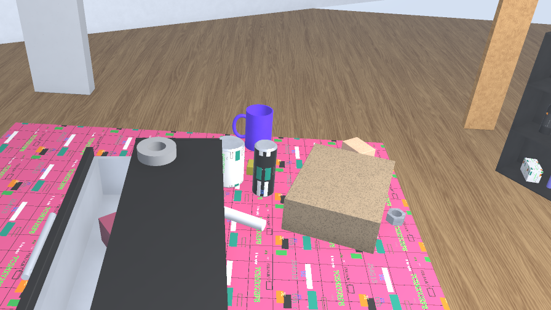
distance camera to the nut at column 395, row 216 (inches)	42.9
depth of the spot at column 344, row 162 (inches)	45.4
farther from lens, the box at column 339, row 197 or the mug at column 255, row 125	mug
